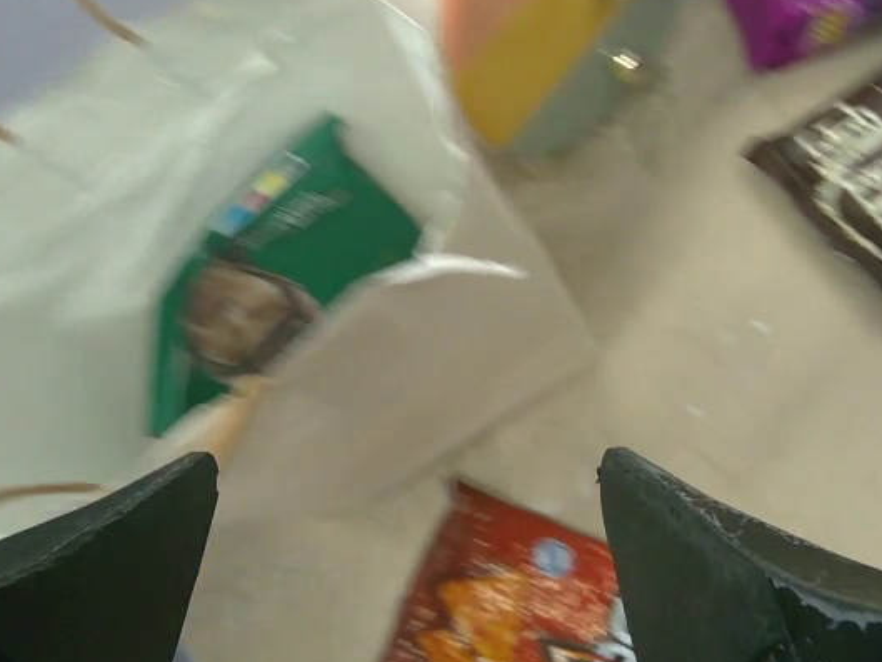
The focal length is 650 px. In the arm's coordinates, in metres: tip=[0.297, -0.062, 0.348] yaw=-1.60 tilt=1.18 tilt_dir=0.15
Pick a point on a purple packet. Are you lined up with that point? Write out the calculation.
Purple packet: at (797, 0)
Spot straight below the gripper: (615, 530)
Offset right in the picture ≈ 0.156 m
Offset up in the picture ≈ 0.326 m
Picture right, in the arm's axes = (cos(yaw), sin(yaw)) = (cos(-1.60), sin(-1.60)) = (-0.029, -1.000)
Picture up, in the arm's axes = (-sin(yaw), cos(yaw)) = (1.000, -0.029)
Move = offset right × picture right + offset up × picture up = 0.156 × (-0.029, -1.000) + 0.326 × (1.000, -0.029) = (0.321, -0.165) m
New position = tip + move = (0.297, -0.062) + (0.321, -0.165) = (0.618, -0.227) m
Length of the move = √(0.321² + (-0.165)²) = 0.361 m
Lined up (within 0.02 m)? 0.361 ≥ 0.02, so no
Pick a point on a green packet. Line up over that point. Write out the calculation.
Green packet: at (312, 224)
Spot straight below the gripper: (615, 530)
Offset right in the picture ≈ -0.121 m
Offset up in the picture ≈ 0.157 m
Picture right, in the arm's axes = (cos(yaw), sin(yaw)) = (cos(-1.60), sin(-1.60)) = (-0.029, -1.000)
Picture up, in the arm's axes = (-sin(yaw), cos(yaw)) = (1.000, -0.029)
Move = offset right × picture right + offset up × picture up = -0.121 × (-0.029, -1.000) + 0.157 × (1.000, -0.029) = (0.161, 0.116) m
New position = tip + move = (0.297, -0.062) + (0.161, 0.116) = (0.458, 0.054) m
Length of the move = √(0.161² + 0.116²) = 0.198 m
Lined up before moving (within 0.02 m)? 0.198 ≥ 0.02, so no
